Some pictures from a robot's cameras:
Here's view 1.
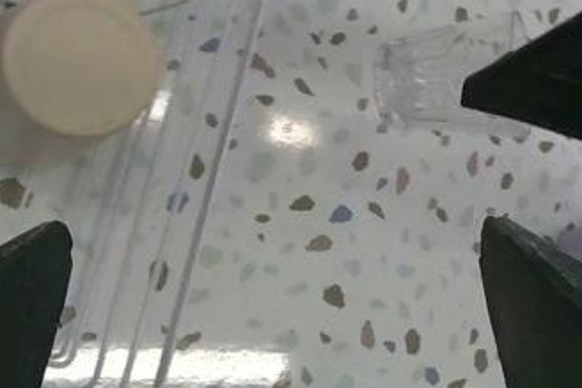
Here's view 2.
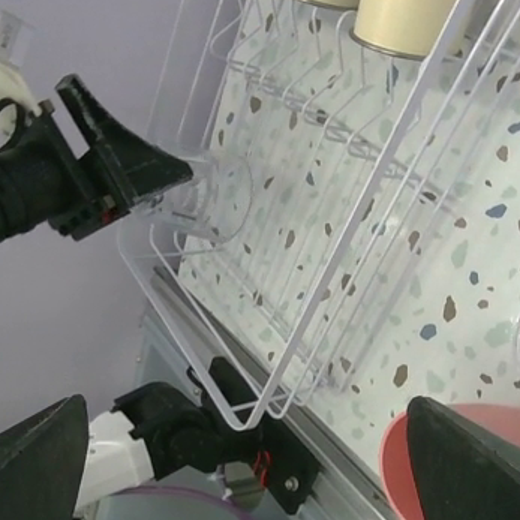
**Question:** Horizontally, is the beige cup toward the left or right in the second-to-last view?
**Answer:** left

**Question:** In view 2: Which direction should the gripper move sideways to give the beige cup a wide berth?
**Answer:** left

